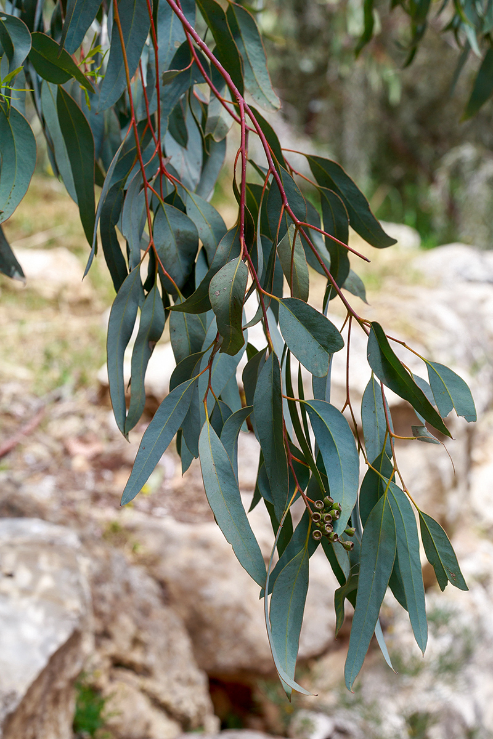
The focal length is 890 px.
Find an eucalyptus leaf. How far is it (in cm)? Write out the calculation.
Location: (228, 503)
Endpoints: (202, 429), (259, 584)
Span in the image = √((259 − 202)² + (584 − 429)²) = 165 px
True span ≈ 10.1 cm
Distance = focal length × true span / span in the image = 890 × 10.1 / 165 = 54.5 cm
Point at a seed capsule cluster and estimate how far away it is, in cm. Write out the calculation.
Location: (326, 520)
Endpoints: (317, 500), (347, 550)
Span in the image = √((347 − 317)² + (550 − 500)²) = 58 px
True span ≈ 3.6 cm
Distance = focal length × true span / span in the image = 890 × 3.6 / 58 = 55.2 cm
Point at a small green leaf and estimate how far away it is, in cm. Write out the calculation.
Location: (371, 584)
Endpoints: (350, 688), (387, 496)
Span in the image = √((387 − 350)² + (688 − 496)²) = 196 px
True span ≈ 12.0 cm
Distance = focal length × true span / span in the image = 890 × 12.0 / 196 = 54.5 cm
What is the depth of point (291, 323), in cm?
53.1
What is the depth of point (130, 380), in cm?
63.3
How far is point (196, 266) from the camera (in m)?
0.638
